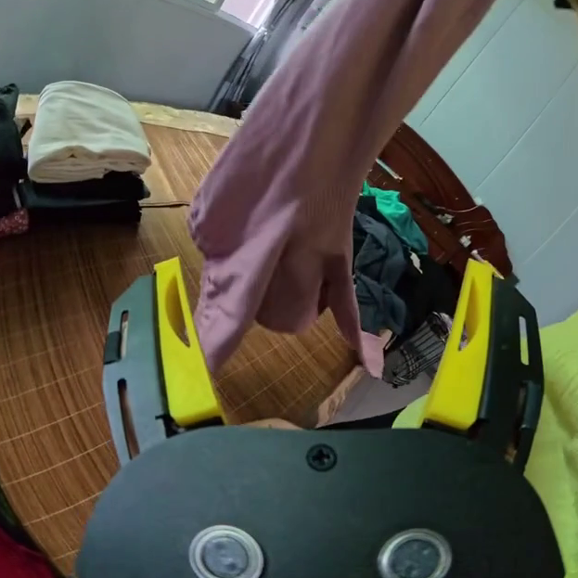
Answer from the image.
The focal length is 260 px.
est. distance the surface at (x=200, y=173) to the surface at (x=520, y=147) (metres):
2.11
distance camera to the surface at (x=520, y=147) (metres):
1.18
the surface at (x=533, y=100) depth (from camera) (metres):
0.98
deeper object, the surface at (x=515, y=242) vs the surface at (x=200, y=173):
surface at (x=515, y=242)
deeper object, the surface at (x=475, y=118) vs the surface at (x=266, y=48):
surface at (x=266, y=48)
the surface at (x=450, y=263) depth (from camera) (metres):
1.57
